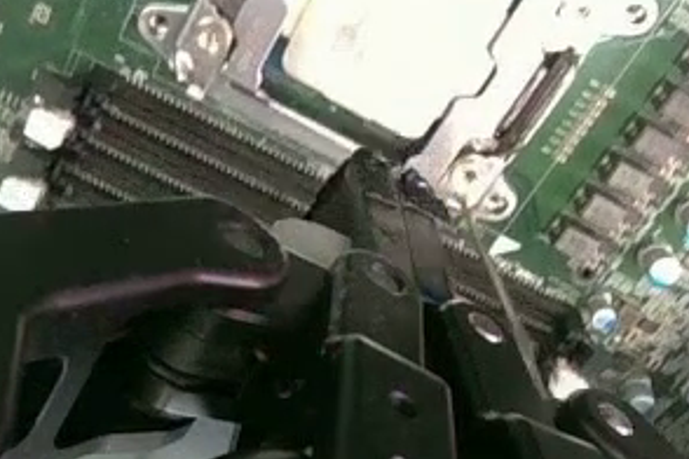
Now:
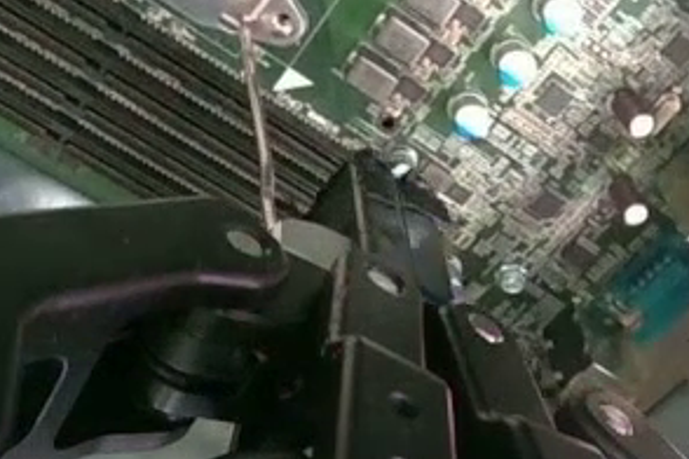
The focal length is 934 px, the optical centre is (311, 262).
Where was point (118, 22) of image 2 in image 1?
hidden
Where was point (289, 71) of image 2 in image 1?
[501, 238]
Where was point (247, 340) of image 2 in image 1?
on the gripper
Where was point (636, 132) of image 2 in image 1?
out of view
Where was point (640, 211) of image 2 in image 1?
out of view
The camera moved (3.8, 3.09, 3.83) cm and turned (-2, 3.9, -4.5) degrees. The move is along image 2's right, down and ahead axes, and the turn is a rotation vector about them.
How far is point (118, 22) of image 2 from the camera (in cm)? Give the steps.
Same point in image 1: hidden, so can't triangulate
Estimated depth ≈ 19.9 cm
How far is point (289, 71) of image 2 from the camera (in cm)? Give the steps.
Same point in image 1: (501, 238)
Lens distortion: small
Without the rotation = (501, 238) rotated by (2, -3.9, 4.5) degrees = (438, 218)
Disparity in x = 438 - 289 = 149 px
Pixels from centre = 438 - 311 = 127 px
Depth = (focal length * move right - pixels from centre * move ahead) / disparity = (934 * 3.8 - 127 * 3.83) / 149 = (3549.2 - 486.41) / 149 = 3062.79 / 149 = 20.6 cm
